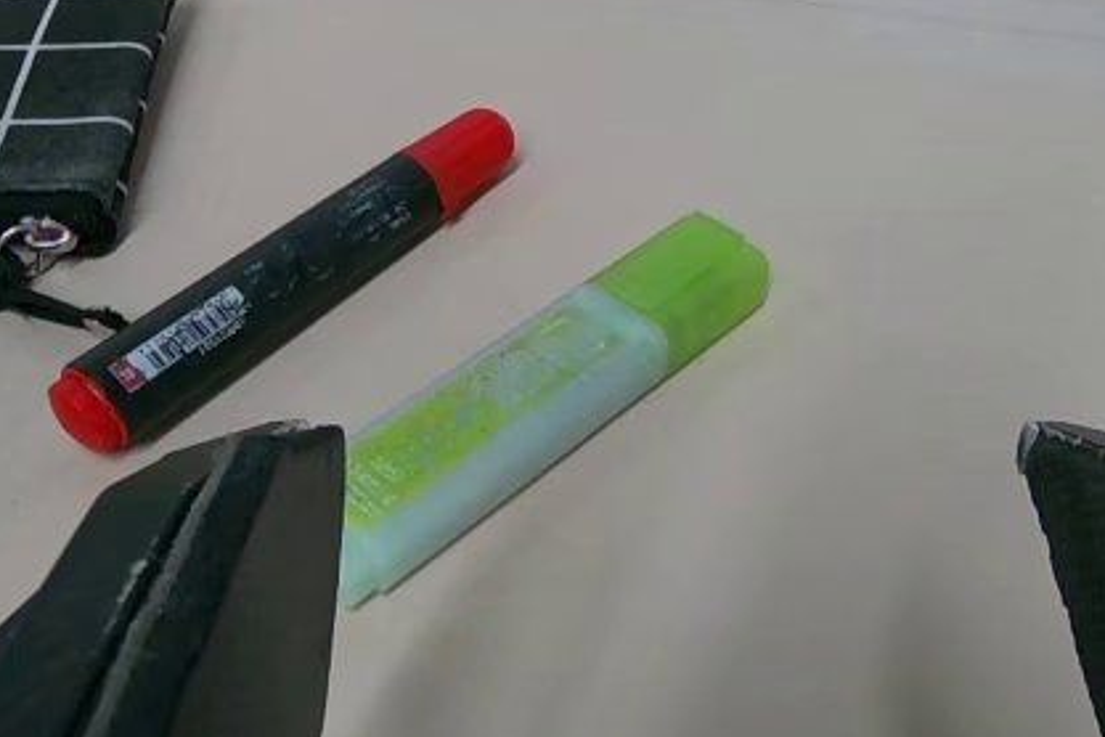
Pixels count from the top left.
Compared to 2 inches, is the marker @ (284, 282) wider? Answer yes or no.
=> No
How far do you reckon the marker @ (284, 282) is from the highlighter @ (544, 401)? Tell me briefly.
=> The distance from the marker @ (284, 282) to the highlighter @ (544, 401) is 2.4 inches.
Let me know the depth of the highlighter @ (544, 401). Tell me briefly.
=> Seen from the camera, the highlighter @ (544, 401) lies at a depth of 7.2 inches.
